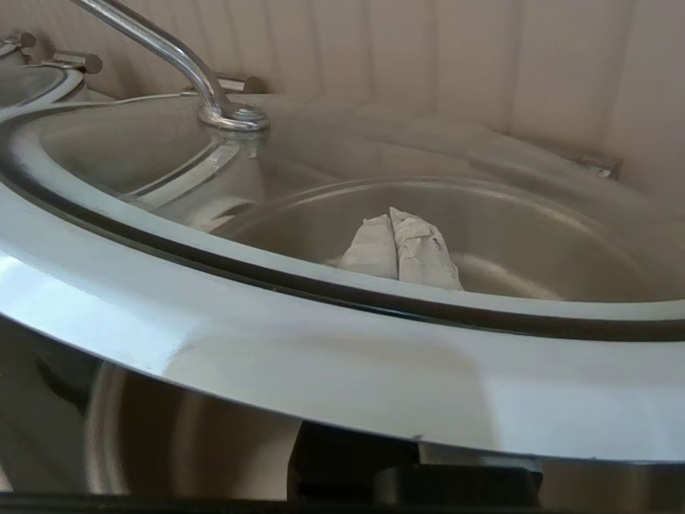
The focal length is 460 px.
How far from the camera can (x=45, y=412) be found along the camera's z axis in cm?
37.2

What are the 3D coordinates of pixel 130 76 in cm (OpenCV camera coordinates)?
(-40.6, -34.6, 86.9)

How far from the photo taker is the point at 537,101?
1.184 ft

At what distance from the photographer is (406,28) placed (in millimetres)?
410

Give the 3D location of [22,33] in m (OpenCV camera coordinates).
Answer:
(-0.764, -0.532, 1.083)

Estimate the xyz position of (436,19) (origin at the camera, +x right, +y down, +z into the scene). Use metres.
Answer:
(0.080, -0.204, 0.386)

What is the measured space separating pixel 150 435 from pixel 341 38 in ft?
1.33

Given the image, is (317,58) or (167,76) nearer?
(317,58)

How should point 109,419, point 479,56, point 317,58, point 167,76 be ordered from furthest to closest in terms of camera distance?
point 167,76 > point 317,58 > point 479,56 > point 109,419

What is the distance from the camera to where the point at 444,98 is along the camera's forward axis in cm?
41.9

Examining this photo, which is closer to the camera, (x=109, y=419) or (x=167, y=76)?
(x=109, y=419)

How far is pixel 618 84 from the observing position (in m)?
0.32

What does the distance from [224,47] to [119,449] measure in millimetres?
548

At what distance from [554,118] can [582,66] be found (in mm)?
44

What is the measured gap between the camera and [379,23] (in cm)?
42.8

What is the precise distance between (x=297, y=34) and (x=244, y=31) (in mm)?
102

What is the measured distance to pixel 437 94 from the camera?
422 millimetres

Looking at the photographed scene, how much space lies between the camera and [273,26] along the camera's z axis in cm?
52.9

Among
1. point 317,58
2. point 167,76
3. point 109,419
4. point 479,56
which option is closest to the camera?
point 109,419

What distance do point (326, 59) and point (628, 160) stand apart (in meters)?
0.32

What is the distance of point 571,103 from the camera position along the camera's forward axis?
34.4 cm

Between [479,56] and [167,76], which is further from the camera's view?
[167,76]

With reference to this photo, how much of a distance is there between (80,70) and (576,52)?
0.85 m
